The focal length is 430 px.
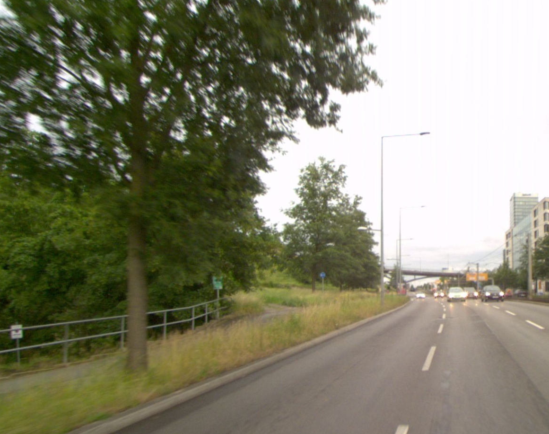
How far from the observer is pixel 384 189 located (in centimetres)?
2778

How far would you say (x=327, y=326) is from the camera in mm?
14439

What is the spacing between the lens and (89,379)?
26.3ft

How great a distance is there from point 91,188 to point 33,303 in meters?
16.5

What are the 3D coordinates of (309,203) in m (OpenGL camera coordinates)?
(3.78, 1.32, -43.98)

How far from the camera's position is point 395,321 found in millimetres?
18594

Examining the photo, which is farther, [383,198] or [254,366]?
[383,198]

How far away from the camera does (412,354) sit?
9.26 meters

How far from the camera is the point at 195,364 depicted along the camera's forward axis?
8135mm

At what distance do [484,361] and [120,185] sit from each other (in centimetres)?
742

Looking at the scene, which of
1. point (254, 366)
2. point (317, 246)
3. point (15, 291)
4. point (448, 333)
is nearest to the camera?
point (254, 366)

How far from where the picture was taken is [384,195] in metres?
27.8

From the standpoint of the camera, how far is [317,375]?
7956 mm

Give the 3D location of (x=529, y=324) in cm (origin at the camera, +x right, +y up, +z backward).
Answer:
(890, -365, -1315)

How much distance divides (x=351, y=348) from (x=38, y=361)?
16688 millimetres

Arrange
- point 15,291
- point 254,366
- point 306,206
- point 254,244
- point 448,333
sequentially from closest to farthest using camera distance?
point 254,366 < point 448,333 < point 254,244 < point 15,291 < point 306,206

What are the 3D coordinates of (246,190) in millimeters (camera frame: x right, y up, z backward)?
(-413, 480, -9152)

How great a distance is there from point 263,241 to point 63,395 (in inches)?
666

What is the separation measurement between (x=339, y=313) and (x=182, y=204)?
387 inches

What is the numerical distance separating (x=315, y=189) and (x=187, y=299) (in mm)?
25599

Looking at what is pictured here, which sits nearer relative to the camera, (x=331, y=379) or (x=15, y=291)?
(x=331, y=379)

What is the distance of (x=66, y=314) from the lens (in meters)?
26.6
